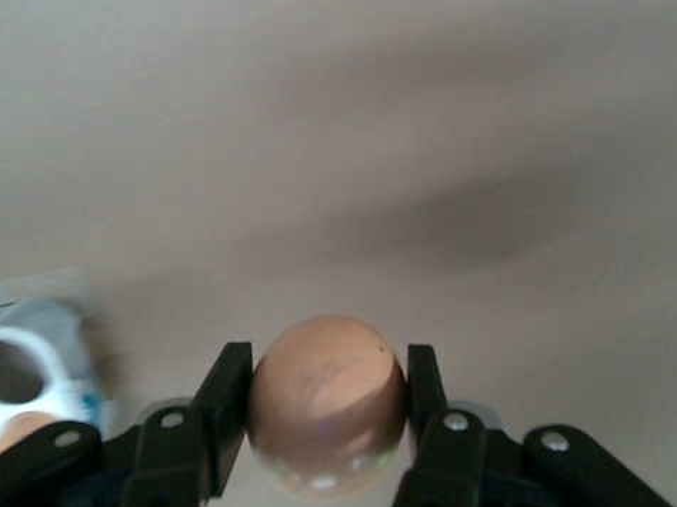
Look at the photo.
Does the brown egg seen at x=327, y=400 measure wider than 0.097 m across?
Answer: no
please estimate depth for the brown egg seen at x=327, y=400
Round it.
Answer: 0.13 m from the camera.
